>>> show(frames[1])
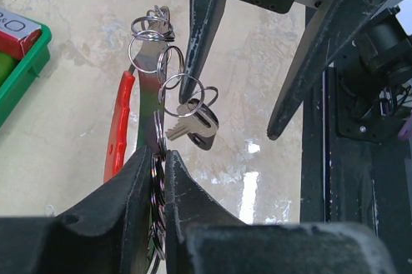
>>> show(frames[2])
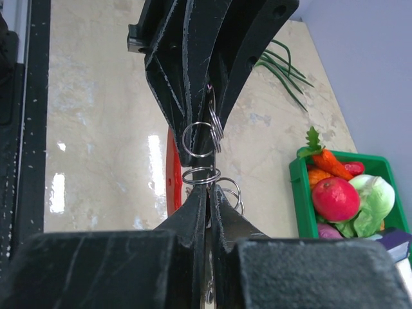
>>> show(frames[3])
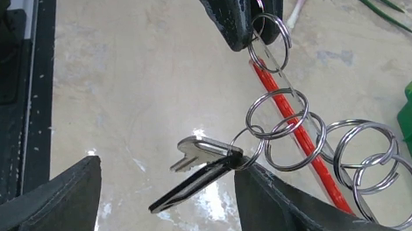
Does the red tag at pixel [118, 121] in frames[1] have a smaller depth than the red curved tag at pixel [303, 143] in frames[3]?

No.

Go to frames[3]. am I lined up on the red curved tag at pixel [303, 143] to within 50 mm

No.

